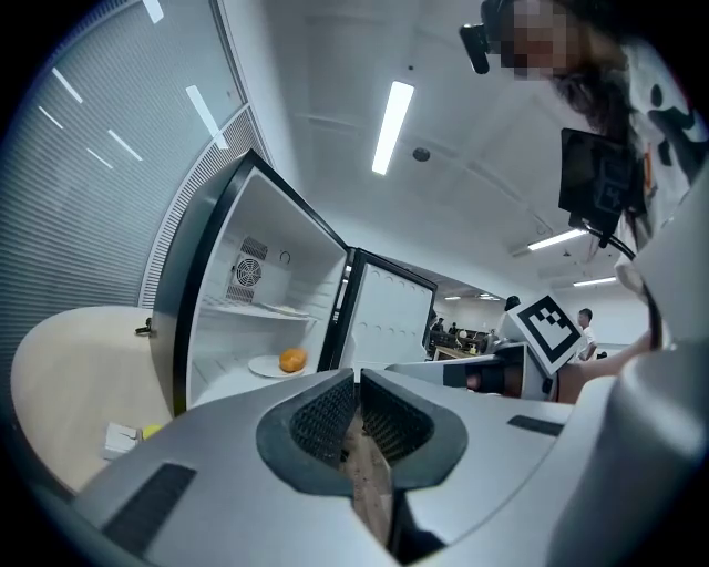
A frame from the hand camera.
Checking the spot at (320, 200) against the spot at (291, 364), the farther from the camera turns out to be the spot at (320, 200).
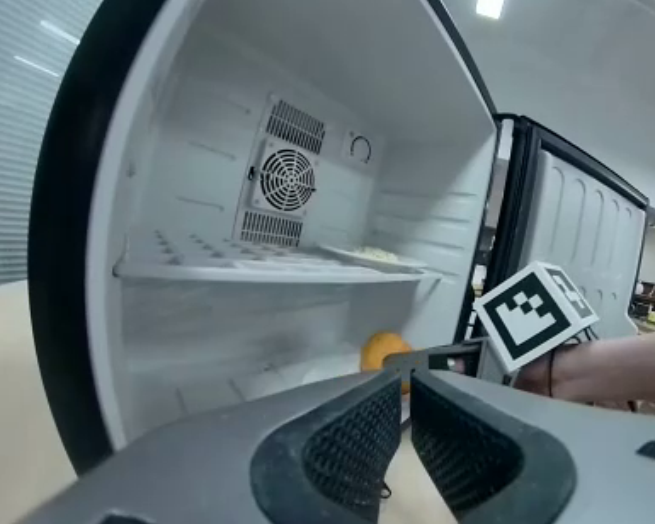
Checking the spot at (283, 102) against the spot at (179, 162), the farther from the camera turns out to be the spot at (283, 102).
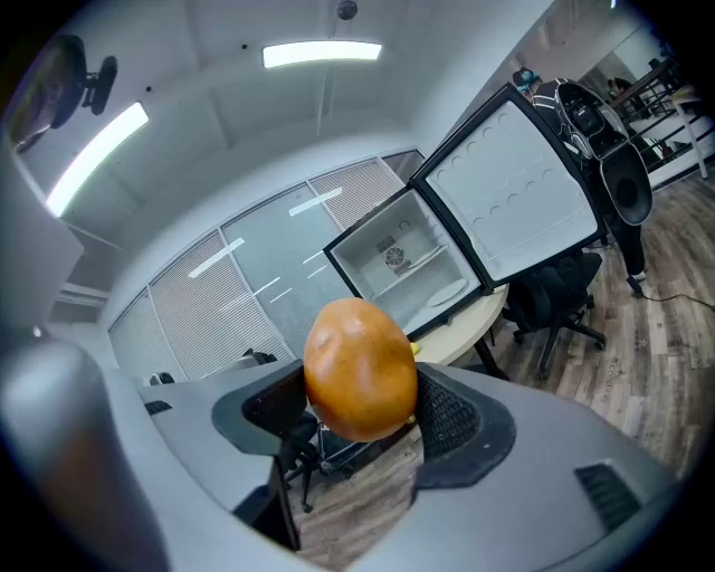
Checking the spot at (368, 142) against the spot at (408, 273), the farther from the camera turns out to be the spot at (368, 142).
